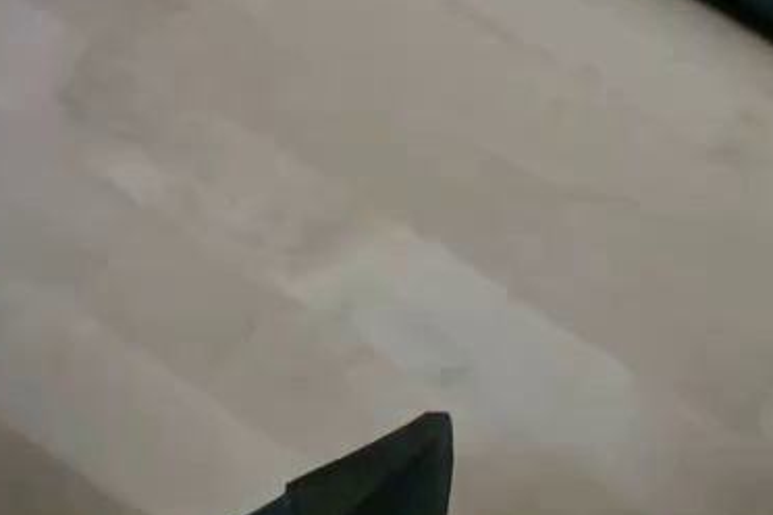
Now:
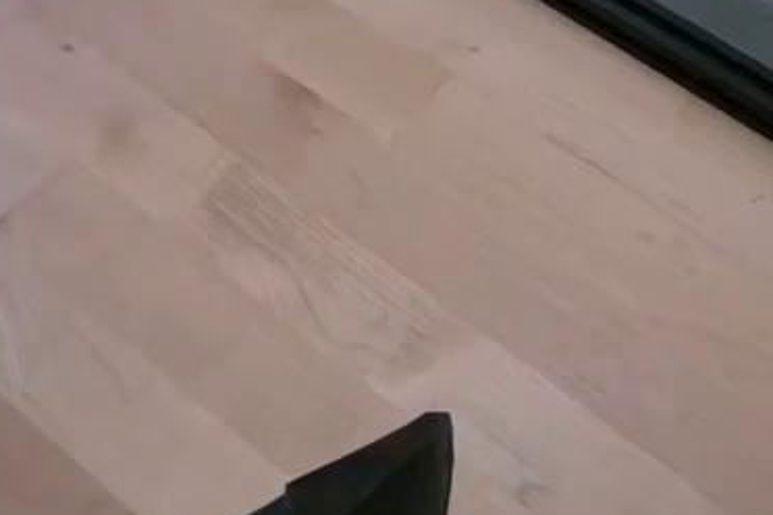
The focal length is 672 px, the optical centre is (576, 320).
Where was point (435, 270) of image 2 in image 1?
[331, 153]
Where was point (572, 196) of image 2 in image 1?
[476, 63]
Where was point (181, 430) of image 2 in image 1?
[65, 344]
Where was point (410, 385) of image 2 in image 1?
[316, 278]
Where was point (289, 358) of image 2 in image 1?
[178, 258]
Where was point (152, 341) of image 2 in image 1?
[19, 250]
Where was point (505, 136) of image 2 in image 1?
[398, 0]
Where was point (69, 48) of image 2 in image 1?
out of view
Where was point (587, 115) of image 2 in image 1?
out of view
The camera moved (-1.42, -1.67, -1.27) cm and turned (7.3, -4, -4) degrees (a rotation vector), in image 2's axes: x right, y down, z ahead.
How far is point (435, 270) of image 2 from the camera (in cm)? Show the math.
Same point in image 1: (331, 153)
Lens distortion: small
Without the rotation = (331, 153) rotated by (-7.3, 4, 4) degrees = (397, 230)
Parallax in y = 230 - 270 = -40 px
Pixels from centre = 230 - 320 = -90 px
Depth = (focal length · move down - pixels from centre · move ahead) / parallax = (672 · (-1.67) - (-90) · (-1.27)) / (-40) = (-1122.24 - 114.3) / (-40) = -1236.54 / (-40) = 30.9 cm
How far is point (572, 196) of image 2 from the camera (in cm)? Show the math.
Same point in image 1: (476, 63)
Lens distortion: small
Without the rotation = (476, 63) rotated by (-7.3, 4, 4) degrees = (541, 154)
Parallax in y = 154 - 196 = -42 px
Pixels from centre = 154 - 320 = -166 px
Depth = (focal length · move down - pixels from centre · move ahead) / parallax = (672 · (-1.67) - (-166) · (-1.27)) / (-42) = (-1122.24 - 210.82) / (-42) = -1333.06 / (-42) = 31.7 cm
